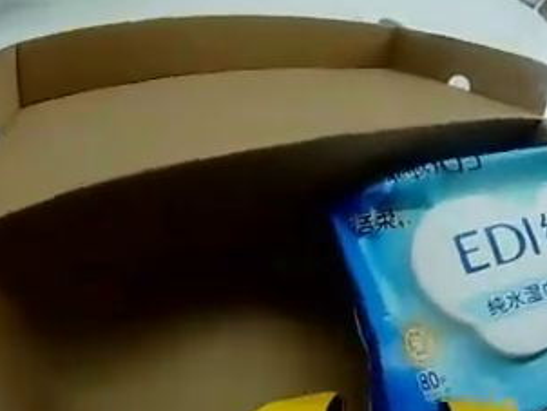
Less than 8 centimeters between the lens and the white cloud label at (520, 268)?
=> no
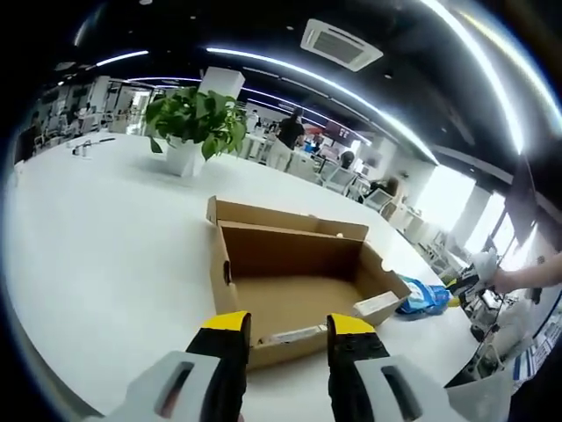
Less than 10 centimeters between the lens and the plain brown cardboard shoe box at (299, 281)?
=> no
